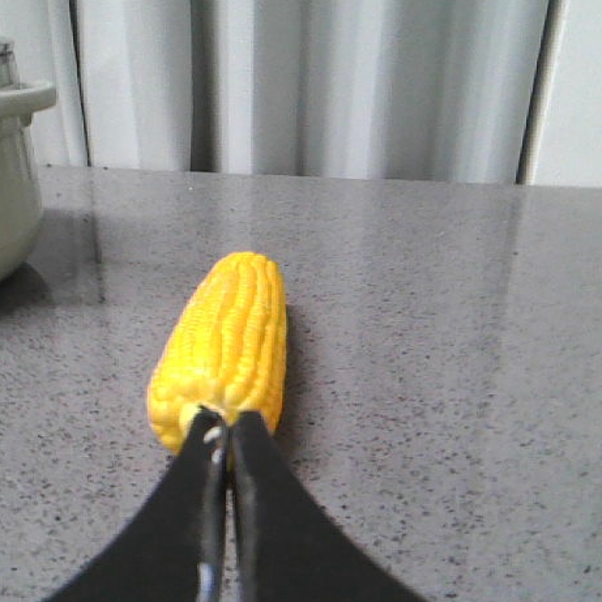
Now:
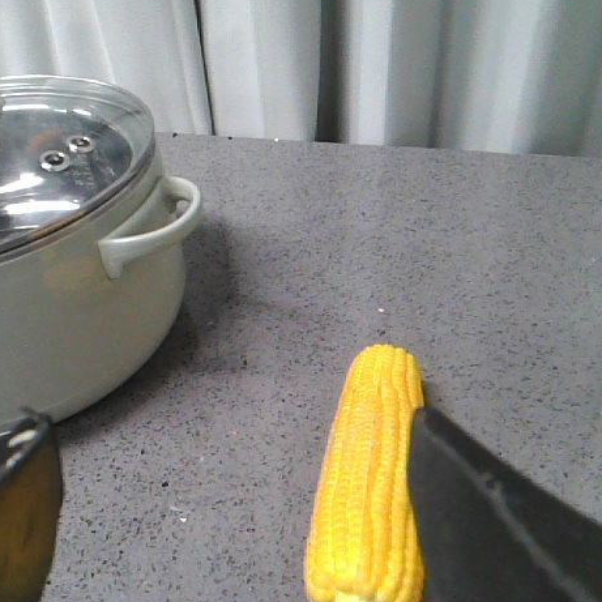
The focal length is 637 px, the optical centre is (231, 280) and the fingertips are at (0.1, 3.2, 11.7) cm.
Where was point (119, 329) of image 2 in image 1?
out of view
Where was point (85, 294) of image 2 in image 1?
out of view
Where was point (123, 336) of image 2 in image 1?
out of view
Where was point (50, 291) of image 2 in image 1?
out of view
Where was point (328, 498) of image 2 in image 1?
[178, 332]
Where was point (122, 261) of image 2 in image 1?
out of view
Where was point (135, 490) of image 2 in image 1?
out of view
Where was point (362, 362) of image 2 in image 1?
[222, 260]
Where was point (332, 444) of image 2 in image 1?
[187, 307]
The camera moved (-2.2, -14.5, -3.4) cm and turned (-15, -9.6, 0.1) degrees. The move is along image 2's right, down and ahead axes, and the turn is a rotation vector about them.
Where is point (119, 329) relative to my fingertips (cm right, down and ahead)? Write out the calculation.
In image 1: out of view, so can't triangulate
Estimated depth ≈ 36.4 cm
Right of the camera = (x - centre x) × depth / focal length = (119 - 231) × 36.4 / 637 = -6.4 cm
Down from the camera = (y - centre y) × depth / focal length = (329 - 280) × 36.4 / 637 = 2.8 cm
From the fingertips = (right, down, depth) - fingertips = (-6.4, 2.8, 36.4) - (0.1, 3.2, 11.7) = (-6.5, -0.4, 24.7) cm
Between the fingers? no
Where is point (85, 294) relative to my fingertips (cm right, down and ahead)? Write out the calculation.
In image 1: out of view, so can't triangulate
Estimated depth ≈ 33.5 cm
Right of the camera = (x - centre x) × depth / focal length = (85 - 231) × 33.5 / 637 = -7.7 cm
Down from the camera = (y - centre y) × depth / focal length = (294 - 280) × 33.5 / 637 = 0.7 cm
From the fingertips = (right, down, depth) - fingertips = (-7.7, 0.7, 33.5) - (0.1, 3.2, 11.7) = (-7.8, -2.5, 21.8) cm
Between the fingers? no
